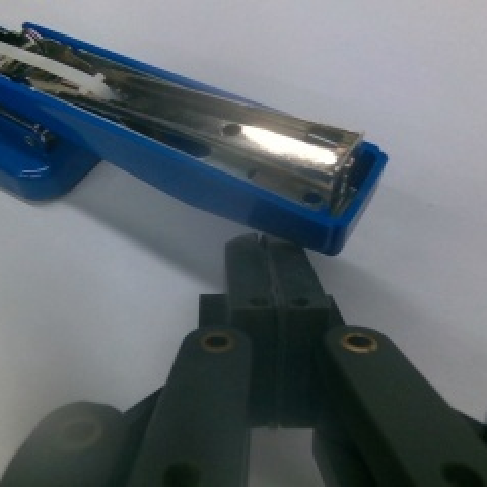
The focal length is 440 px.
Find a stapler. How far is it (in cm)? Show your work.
Position in the image: (23, 102)
Edges: (51, 198), (101, 50)
Apparent size = sqrt((101 - 51)**2 + (198 - 50)**2) = 156 px
Real size ~ 4.5 cm
Distance from the camera = focal length * real size / apparent size = 440 * 4.5 / 156 = 12.7 cm
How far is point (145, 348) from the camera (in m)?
0.110
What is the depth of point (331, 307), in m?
0.078
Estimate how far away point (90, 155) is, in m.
0.137
